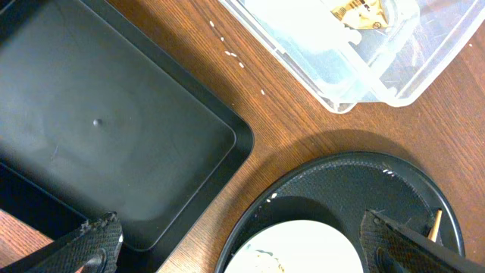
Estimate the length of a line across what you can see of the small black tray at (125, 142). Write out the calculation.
Real size: about 19.3 cm
Opposite edges: (17, 217), (155, 45)
Apparent size = sqrt((155 - 17)^2 + (217 - 45)^2) = 221 px
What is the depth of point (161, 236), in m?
0.265
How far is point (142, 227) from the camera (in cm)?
26.0
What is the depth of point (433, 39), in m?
0.250
